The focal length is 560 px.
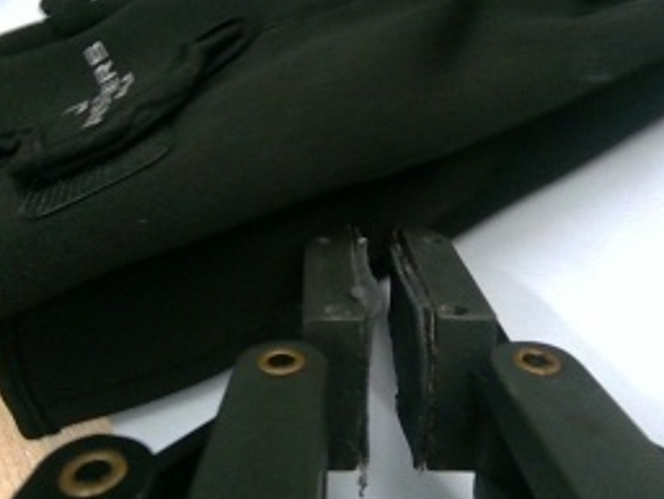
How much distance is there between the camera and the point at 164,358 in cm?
10.2

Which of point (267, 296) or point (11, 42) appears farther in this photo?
point (11, 42)

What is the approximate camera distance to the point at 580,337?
113 millimetres

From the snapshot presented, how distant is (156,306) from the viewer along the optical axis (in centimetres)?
10.2

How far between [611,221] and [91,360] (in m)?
0.11

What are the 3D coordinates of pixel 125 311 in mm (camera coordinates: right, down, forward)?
(-38, 11, 102)

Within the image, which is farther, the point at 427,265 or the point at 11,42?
the point at 11,42

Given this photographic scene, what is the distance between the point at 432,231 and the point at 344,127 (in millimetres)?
23

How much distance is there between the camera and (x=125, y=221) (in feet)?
0.29

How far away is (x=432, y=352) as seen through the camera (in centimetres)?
7.4

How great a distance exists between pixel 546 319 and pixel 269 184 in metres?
0.07

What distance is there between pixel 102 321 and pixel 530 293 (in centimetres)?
8.4

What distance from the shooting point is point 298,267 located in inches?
4.04

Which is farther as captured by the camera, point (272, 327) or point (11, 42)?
point (11, 42)

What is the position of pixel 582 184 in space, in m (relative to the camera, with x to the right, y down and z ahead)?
(0.047, -0.012, 0.106)

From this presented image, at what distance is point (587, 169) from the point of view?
4.23 inches

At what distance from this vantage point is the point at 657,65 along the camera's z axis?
111mm

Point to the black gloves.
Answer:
[295,99]
